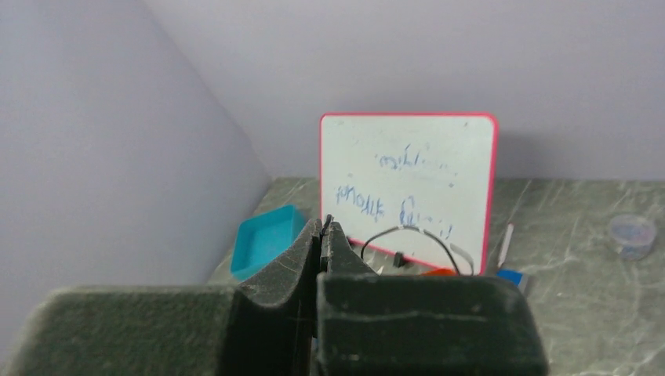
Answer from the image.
> If I'm looking through this camera, how far away is point (x=288, y=153)? Report lengths in mm.
Around 1074 mm.
> If I'm looking through this camera, how far away is point (x=594, y=101)? Report lengths in mm.
Around 584 mm.
> If I'm looking through this camera, how far away is point (x=90, y=186)? Report lengths in mm.
Around 734 mm.
> If I'm looking through this camera, how far away is point (x=590, y=275)? Report lengths in mm.
Around 576 mm.
> If I'm looking through this camera, how far away is point (x=145, y=356)? Report lengths in mm.
Around 29 mm.
> If I'm looking through this camera, how far away is point (x=301, y=108)? Report lengths in mm.
Around 899 mm.
